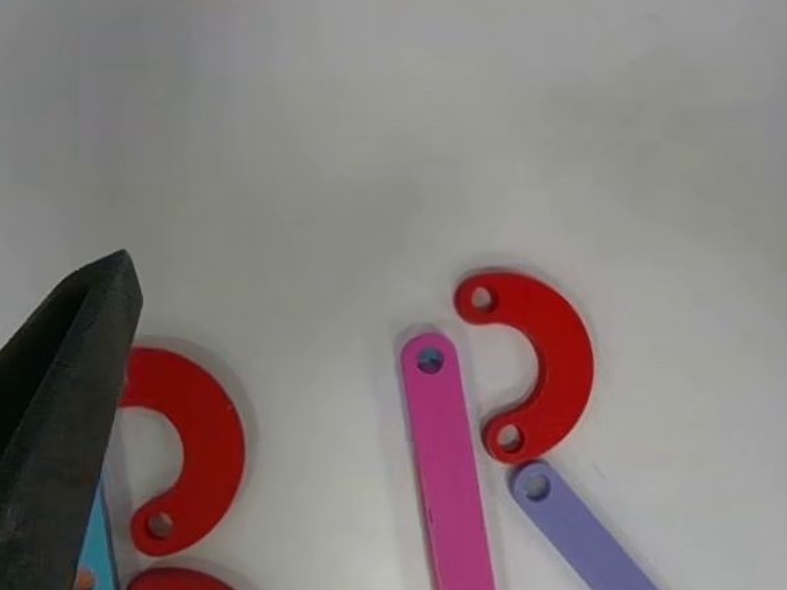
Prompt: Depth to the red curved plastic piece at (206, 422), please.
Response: 0.290 m.

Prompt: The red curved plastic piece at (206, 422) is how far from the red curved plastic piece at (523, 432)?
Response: 0.110 m.

